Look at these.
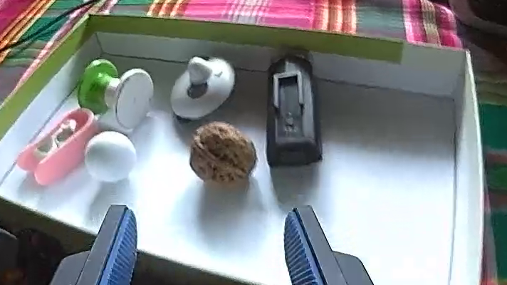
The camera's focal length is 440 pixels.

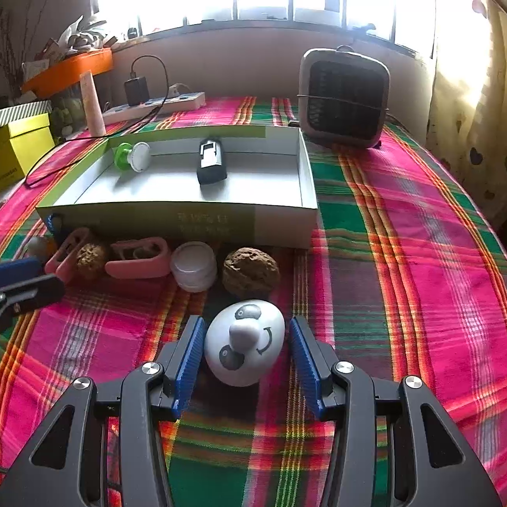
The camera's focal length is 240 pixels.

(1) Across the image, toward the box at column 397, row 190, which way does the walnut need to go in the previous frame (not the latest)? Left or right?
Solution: right
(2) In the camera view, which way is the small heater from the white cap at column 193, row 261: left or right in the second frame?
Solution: right
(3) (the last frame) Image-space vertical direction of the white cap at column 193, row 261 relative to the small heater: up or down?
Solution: down
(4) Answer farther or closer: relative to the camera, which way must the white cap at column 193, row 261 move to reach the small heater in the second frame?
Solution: farther
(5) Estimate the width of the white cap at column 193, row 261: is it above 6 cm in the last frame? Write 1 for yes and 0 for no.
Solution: 0
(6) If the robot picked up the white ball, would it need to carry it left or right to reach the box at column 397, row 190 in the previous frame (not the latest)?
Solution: right
